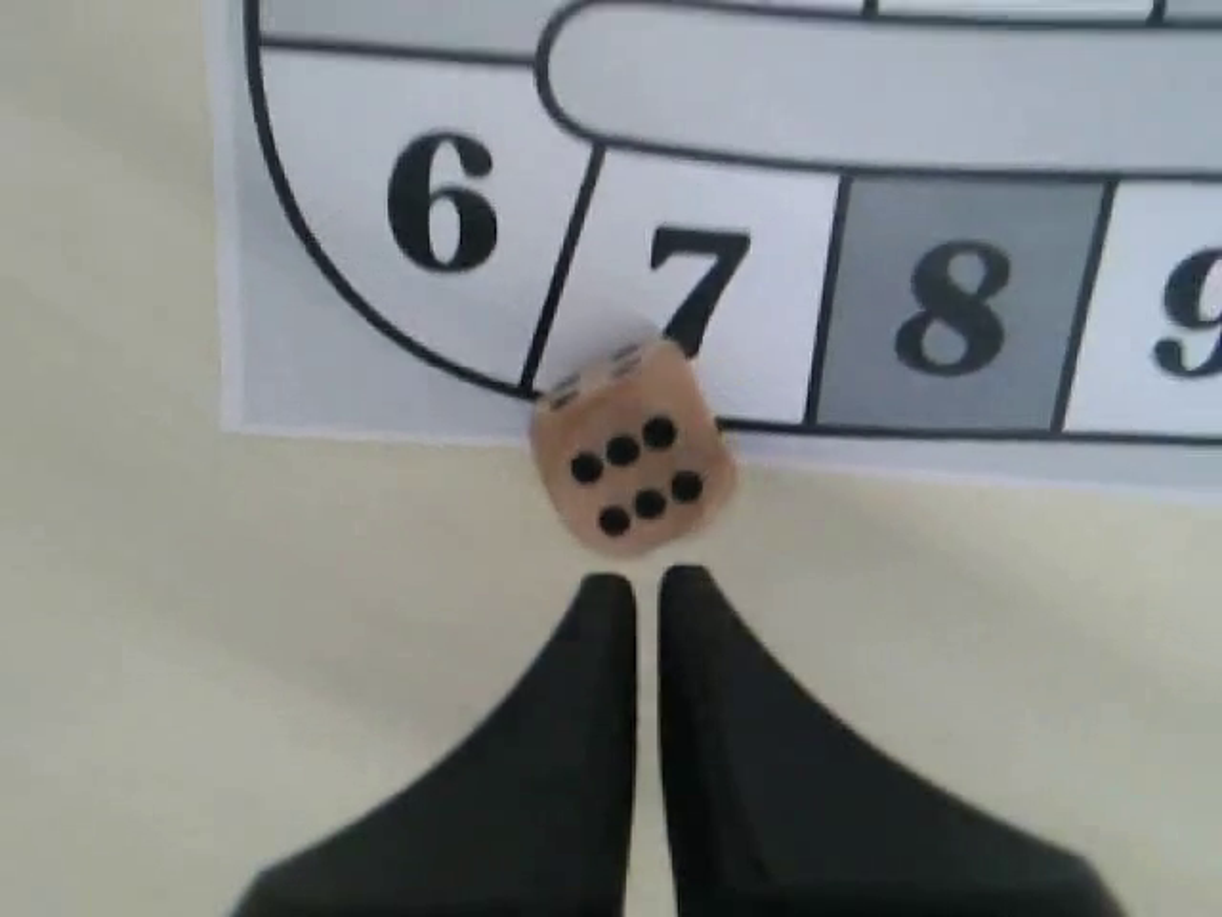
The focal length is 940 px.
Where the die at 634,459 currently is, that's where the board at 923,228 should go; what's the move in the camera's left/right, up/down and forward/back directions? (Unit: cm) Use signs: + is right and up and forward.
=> (-5.2, -4.0, -1.7)
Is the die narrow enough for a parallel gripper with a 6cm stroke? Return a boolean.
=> True
